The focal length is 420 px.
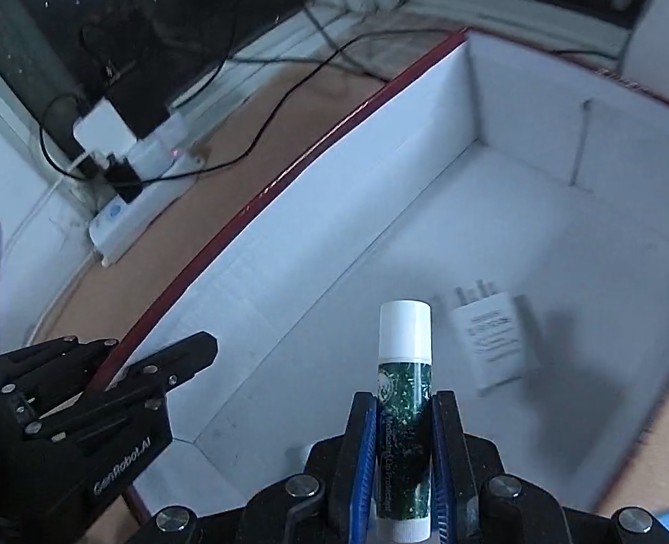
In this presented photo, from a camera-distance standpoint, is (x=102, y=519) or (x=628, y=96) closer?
(x=628, y=96)

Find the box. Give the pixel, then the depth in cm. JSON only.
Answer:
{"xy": [539, 106], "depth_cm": 23.2}

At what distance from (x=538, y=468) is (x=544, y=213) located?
0.164 meters

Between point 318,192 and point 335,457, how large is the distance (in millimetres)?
155

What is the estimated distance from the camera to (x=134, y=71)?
32.1 centimetres

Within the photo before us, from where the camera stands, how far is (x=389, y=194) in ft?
0.875

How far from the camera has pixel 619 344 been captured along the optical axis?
0.198 m

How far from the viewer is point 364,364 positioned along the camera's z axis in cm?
24.3

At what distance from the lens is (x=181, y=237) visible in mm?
354

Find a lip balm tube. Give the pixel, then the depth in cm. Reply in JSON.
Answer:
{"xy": [405, 361], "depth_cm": 11.3}

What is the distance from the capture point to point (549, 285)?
0.756ft

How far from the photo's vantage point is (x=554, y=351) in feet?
0.690

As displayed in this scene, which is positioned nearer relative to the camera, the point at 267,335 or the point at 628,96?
the point at 628,96

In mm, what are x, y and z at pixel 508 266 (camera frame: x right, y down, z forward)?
(106, -4, 246)

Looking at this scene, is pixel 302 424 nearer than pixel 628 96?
No

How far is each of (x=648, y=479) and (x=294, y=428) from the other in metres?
0.203

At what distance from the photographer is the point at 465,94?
26.3 centimetres

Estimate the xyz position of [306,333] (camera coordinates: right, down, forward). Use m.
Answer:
(-0.018, 0.039, 0.265)

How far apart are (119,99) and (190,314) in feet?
0.823

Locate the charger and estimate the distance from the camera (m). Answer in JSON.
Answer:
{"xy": [494, 340], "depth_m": 0.203}
